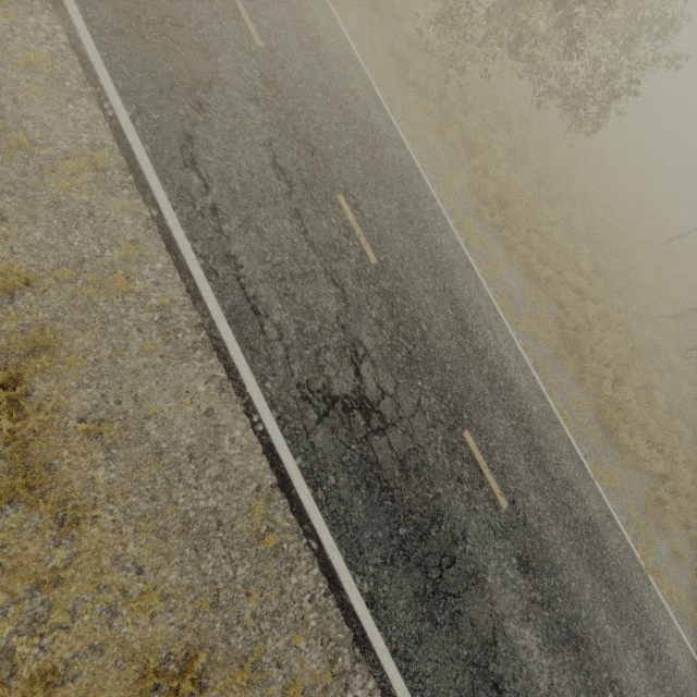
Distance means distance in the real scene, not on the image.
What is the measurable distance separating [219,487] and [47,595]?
2.00 m

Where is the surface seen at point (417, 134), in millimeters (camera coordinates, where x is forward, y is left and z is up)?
(10836, -2150, 6654)

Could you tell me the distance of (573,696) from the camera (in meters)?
6.52

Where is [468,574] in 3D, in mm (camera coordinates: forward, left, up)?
(6277, -2168, -4070)

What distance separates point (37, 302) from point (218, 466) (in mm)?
3269

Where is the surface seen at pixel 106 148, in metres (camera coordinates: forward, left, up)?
(5.77, 4.01, 3.31)

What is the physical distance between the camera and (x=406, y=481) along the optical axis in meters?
6.28

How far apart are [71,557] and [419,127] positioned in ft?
43.0

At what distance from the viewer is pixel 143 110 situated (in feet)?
20.3

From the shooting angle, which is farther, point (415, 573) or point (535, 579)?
point (535, 579)

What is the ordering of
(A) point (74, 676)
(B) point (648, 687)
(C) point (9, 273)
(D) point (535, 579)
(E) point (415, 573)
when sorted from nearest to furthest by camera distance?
(A) point (74, 676)
(C) point (9, 273)
(E) point (415, 573)
(D) point (535, 579)
(B) point (648, 687)

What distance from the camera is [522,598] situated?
6672 millimetres

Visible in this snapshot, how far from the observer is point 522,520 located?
7344 millimetres

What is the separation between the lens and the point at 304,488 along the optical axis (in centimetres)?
542

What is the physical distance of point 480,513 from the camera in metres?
6.85

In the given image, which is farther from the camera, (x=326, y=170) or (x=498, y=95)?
(x=498, y=95)

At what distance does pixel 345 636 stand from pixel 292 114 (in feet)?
32.9

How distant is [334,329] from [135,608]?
478 cm

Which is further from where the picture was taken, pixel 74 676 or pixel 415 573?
pixel 415 573

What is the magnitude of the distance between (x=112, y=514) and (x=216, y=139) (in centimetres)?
652

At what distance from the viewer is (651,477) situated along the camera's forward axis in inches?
444

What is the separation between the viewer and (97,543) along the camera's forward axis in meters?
4.15

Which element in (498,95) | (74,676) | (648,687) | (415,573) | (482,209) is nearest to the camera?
(74,676)
